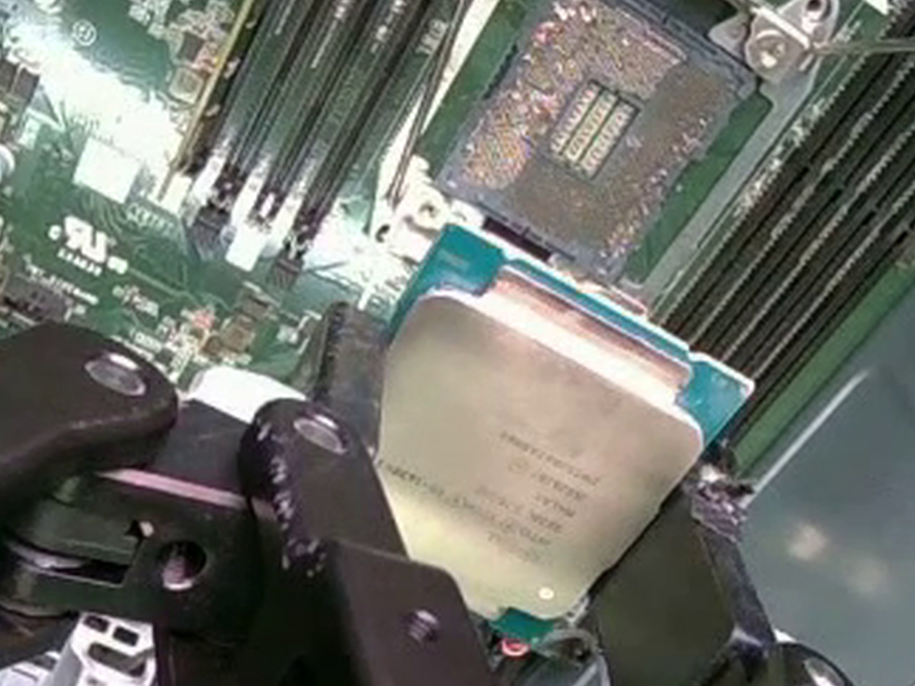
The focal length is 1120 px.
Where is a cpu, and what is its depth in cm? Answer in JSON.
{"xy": [526, 450], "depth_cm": 14.6}
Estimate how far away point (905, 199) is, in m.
0.266
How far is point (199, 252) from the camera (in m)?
0.281
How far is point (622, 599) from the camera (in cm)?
15.3
